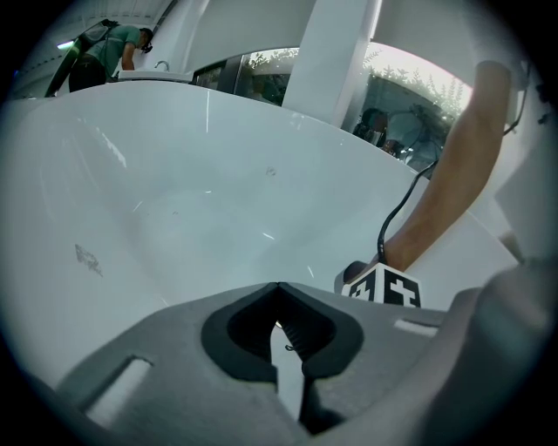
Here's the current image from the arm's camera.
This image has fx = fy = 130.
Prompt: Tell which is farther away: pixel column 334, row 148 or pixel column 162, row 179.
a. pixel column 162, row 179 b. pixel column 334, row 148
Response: a

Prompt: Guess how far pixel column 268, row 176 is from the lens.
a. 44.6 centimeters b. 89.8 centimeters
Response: a

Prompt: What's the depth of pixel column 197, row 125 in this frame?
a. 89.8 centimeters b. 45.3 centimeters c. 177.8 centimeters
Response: b

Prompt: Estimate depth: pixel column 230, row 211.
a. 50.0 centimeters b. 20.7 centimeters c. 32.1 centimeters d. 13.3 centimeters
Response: a

